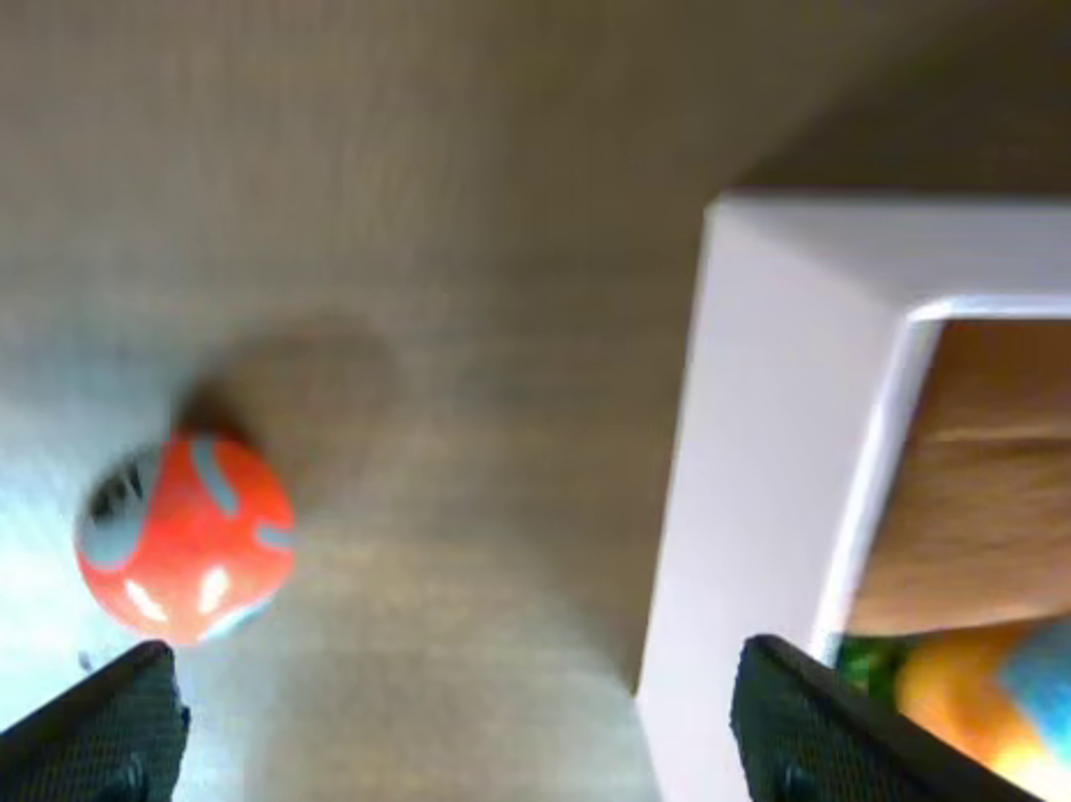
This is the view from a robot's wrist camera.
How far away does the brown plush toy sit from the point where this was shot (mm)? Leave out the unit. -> 148
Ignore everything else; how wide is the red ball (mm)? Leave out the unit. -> 57
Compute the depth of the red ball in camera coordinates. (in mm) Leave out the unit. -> 195
